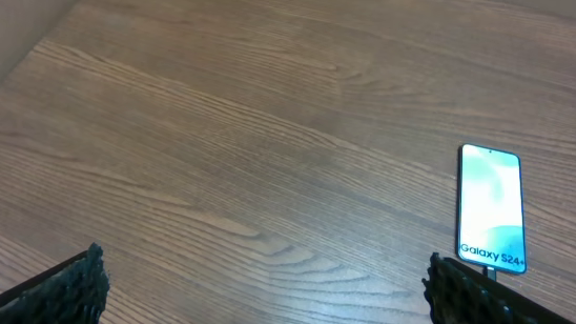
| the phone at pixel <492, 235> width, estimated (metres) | 0.079 |
